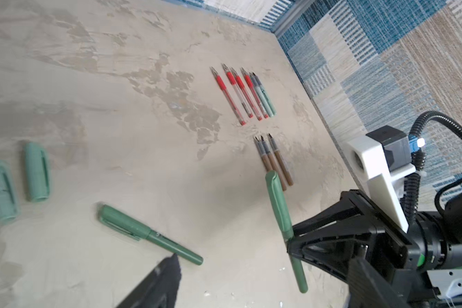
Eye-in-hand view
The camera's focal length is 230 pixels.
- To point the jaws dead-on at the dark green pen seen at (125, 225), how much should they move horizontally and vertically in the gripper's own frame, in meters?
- 0.154 meters left and 0.114 meters down
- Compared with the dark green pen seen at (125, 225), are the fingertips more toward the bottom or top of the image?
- bottom
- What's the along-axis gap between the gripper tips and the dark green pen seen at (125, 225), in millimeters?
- 136 millimeters
